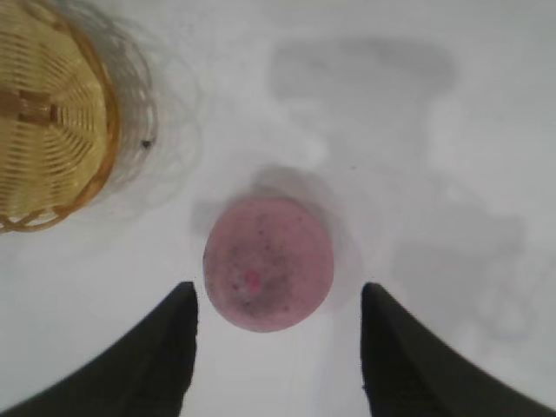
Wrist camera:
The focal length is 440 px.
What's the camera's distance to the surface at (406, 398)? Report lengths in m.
0.087 meters
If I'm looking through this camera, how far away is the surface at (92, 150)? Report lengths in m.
0.231 meters
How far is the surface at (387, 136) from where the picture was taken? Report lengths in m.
0.225 meters
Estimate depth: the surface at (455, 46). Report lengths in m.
0.213 meters
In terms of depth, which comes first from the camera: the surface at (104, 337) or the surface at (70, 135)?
The surface at (70, 135)
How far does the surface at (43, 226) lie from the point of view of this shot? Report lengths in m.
0.234 meters
